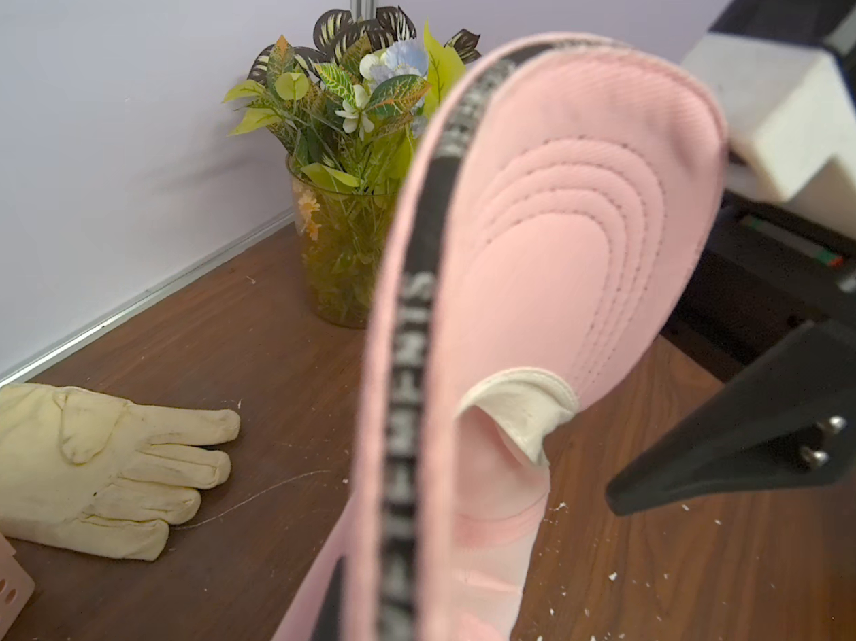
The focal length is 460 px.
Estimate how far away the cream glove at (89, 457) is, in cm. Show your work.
Physical size ≈ 13.2 cm
Opposite edges: (76, 550), (99, 393)
Size in pixels = √((99 - 76)² + (550 - 393)²) = 159 px
Distance from the camera = focal length · physical size / size in pixels = 460 · 13.2 / 159 = 38.2 cm
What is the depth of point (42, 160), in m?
0.431
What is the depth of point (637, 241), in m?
0.107
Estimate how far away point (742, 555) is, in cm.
35.9
